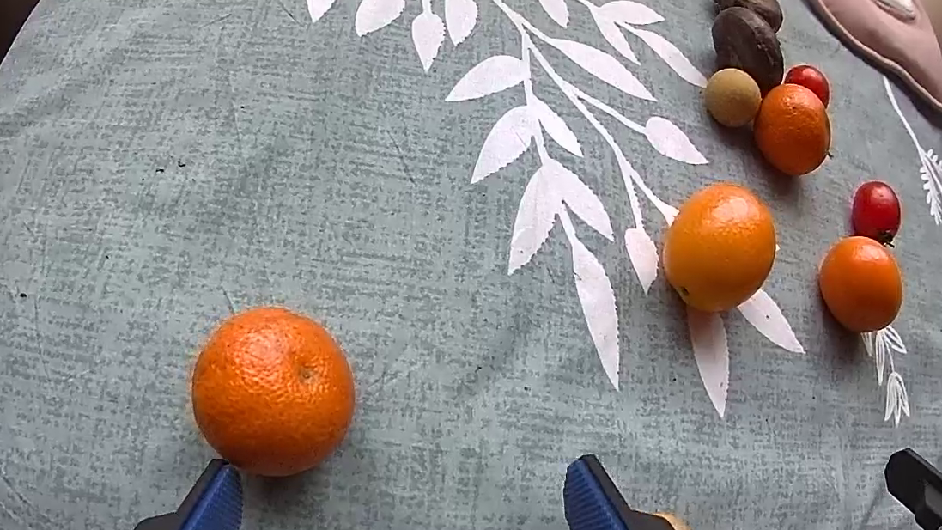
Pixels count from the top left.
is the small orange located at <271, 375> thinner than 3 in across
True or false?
True.
